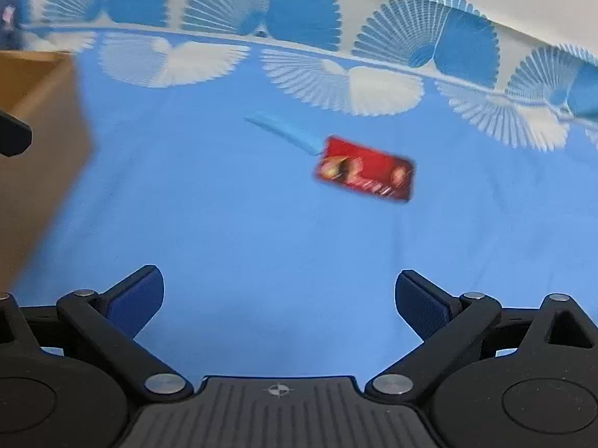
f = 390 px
Guess the length of the red packet near (356,167). Answer in centimeters.
Answer:
About 11.1 cm
